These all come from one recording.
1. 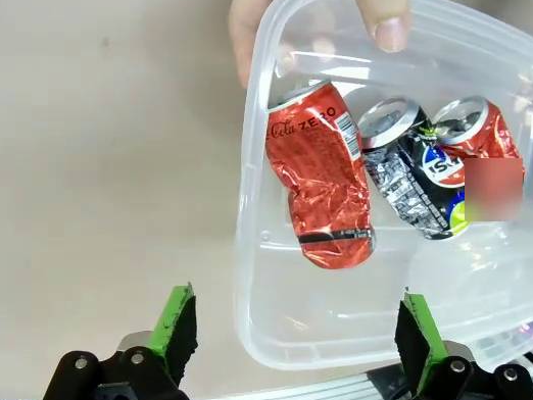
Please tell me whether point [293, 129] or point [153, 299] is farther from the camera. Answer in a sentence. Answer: Out of point [293, 129] and point [153, 299], the one further from the camera is point [153, 299].
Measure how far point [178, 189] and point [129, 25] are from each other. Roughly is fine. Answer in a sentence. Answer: Taking depth into account, point [178, 189] and point [129, 25] are 16 centimeters apart.
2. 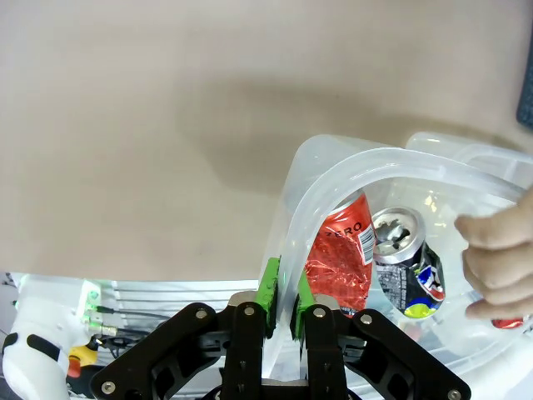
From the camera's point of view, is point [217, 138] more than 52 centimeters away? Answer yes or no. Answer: No.
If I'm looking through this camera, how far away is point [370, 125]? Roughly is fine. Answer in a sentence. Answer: From where the picture was taken, point [370, 125] is about 31 centimeters away.
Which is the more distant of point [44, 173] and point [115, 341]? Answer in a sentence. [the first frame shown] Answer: Comparing how far point [44, 173] and point [115, 341] are from the camera, the farther is point [115, 341].
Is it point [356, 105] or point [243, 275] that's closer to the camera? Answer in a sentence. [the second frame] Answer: In the depth comparison of point [356, 105] and point [243, 275], the closer one is point [356, 105].
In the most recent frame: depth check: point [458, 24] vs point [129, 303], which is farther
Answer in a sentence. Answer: Comparing how far point [458, 24] and point [129, 303] are from the camera, the farther is point [129, 303].
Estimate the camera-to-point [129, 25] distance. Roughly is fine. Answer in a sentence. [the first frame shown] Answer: The depth of point [129, 25] is 29 centimeters.
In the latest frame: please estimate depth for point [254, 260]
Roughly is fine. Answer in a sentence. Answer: Point [254, 260] sits 37 centimeters from the camera.
